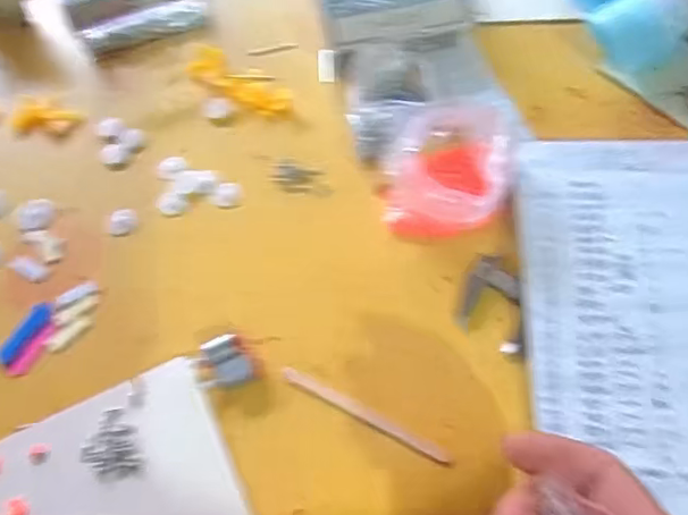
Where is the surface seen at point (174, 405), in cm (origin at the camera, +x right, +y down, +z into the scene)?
(-10.9, 9.5, 43.0)

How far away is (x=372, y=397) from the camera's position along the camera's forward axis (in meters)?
0.429

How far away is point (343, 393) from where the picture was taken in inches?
16.97

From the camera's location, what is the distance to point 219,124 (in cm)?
54.8

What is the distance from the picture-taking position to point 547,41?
1.814 feet

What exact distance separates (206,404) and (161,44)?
0.354 m

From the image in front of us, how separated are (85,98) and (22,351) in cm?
26.4

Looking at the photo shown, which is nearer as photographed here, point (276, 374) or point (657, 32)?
point (276, 374)

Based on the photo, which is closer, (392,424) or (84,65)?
(392,424)

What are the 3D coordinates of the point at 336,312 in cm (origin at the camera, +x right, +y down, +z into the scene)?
(-0.4, 3.8, 46.2)

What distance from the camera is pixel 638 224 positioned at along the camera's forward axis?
1.513 feet

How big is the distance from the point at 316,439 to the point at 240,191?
20.6 cm

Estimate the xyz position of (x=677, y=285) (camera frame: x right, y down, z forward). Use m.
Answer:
(0.231, 0.019, 0.439)

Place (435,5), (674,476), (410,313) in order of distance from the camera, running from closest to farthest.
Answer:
(674,476) → (410,313) → (435,5)

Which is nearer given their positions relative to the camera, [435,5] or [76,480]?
[76,480]

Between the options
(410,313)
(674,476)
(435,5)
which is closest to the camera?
(674,476)

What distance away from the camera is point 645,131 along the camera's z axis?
0.516 m

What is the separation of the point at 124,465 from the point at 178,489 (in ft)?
0.128

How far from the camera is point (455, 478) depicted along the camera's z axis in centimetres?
40.2

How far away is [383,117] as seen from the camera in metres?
0.504

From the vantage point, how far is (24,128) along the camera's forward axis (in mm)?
570

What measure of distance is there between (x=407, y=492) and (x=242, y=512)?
0.100m

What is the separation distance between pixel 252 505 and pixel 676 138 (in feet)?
1.365
